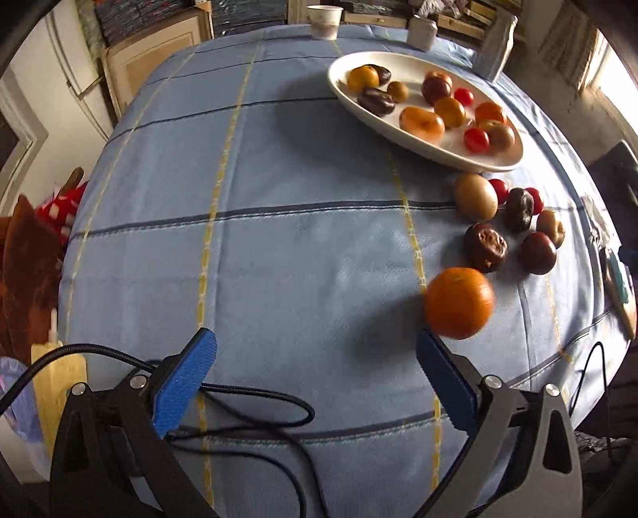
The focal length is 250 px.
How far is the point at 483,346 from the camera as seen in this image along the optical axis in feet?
0.476

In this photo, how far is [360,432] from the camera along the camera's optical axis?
0.414 feet

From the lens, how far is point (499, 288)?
0.162 m

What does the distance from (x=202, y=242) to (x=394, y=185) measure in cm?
16.4

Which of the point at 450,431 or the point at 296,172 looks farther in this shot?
the point at 296,172

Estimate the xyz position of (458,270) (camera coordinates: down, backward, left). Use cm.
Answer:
(0.5, -13.3, -8.8)

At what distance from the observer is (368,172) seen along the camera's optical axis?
20.1cm

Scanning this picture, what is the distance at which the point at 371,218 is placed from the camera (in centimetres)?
18.3

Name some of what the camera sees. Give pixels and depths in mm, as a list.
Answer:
- blue tablecloth (278, 238): 176 mm
- orange (458, 302): 123 mm

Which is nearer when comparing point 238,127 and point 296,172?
point 296,172

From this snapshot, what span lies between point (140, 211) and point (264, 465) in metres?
0.232

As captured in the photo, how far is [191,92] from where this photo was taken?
263 mm

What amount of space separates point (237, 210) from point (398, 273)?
0.131 meters

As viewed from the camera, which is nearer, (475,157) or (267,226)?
(267,226)

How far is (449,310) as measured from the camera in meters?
0.126

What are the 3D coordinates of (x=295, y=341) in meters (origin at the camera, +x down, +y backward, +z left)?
(0.050, -0.149, 0.012)

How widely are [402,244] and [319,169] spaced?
9.5 centimetres

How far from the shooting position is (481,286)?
120 millimetres
